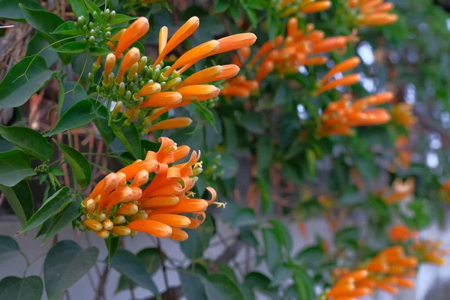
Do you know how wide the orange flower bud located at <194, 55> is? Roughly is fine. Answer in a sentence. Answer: The breadth of the orange flower bud located at <194, 55> is about 11 mm.
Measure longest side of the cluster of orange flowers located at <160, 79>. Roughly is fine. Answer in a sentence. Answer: Along its longest axis, the cluster of orange flowers located at <160, 79> measures 132 mm.
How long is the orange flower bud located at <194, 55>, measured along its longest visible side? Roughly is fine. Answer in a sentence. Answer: The span of the orange flower bud located at <194, 55> along its longest direction is 50 mm.
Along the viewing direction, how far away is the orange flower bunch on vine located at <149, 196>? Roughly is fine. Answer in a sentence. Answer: The distance from the camera to the orange flower bunch on vine located at <149, 196> is 546 mm.
